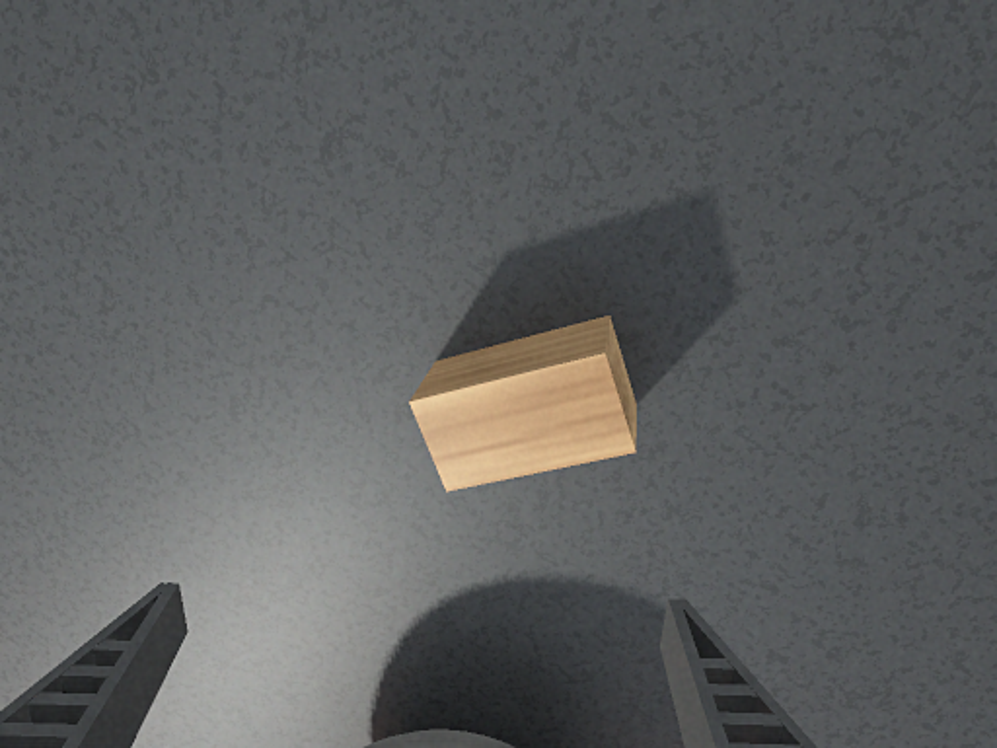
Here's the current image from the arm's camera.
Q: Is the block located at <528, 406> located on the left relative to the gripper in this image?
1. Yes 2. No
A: 2. No
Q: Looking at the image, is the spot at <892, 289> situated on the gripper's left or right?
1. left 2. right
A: 2. right
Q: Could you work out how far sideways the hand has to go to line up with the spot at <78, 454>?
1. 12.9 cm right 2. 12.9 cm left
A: 2. 12.9 cm left
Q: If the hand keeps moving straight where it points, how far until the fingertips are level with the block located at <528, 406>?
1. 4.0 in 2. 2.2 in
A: 2. 2.2 in
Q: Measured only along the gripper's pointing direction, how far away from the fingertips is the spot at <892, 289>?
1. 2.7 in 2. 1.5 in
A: 1. 2.7 in
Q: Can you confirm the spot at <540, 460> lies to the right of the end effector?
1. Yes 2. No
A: 1. Yes
